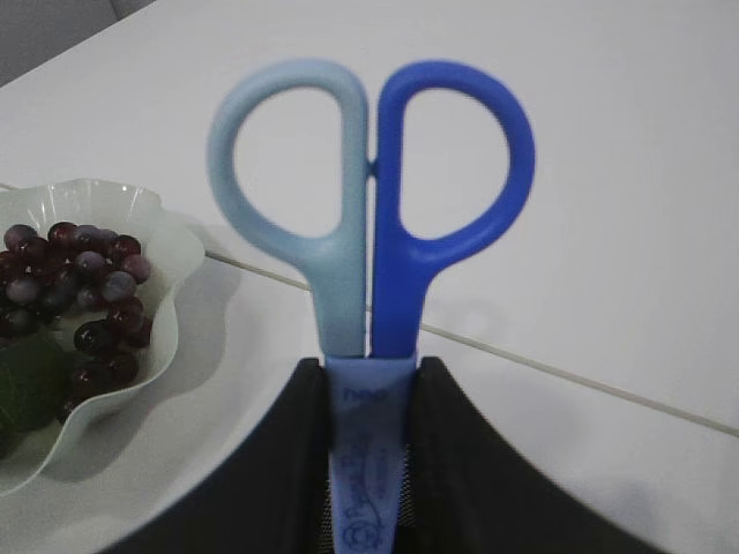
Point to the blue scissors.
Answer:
(370,208)

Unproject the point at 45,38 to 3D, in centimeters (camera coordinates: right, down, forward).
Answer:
(-61.9, -41.0, 108.4)

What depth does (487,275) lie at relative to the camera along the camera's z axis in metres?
0.357

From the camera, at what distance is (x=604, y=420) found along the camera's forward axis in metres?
0.282

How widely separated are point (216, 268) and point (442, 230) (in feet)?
0.517

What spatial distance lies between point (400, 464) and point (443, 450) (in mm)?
46

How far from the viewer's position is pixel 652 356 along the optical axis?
0.998 ft

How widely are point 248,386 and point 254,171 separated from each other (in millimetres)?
204

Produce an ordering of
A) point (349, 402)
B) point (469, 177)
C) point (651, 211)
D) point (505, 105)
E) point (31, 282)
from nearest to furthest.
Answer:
point (505, 105) < point (349, 402) < point (31, 282) < point (651, 211) < point (469, 177)

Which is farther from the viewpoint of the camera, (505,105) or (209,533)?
(505,105)

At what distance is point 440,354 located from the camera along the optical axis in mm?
320

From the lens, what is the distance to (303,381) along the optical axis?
0.104m

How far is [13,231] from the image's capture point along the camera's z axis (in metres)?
0.336

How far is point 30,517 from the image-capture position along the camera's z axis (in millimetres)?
277

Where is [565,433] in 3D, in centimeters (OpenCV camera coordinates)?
(9.5, 8.8, 28.0)

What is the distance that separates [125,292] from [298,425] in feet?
0.829

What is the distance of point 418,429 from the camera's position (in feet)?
0.335

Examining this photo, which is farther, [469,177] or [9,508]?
[469,177]
